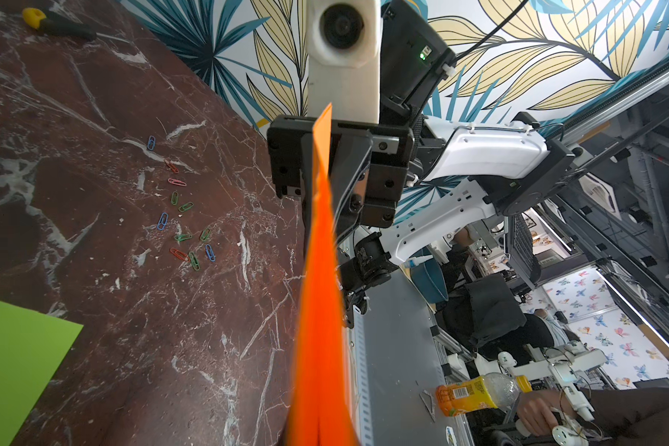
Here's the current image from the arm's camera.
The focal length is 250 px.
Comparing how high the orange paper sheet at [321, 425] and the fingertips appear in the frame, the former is lower.
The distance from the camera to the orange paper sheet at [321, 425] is 6 cm.
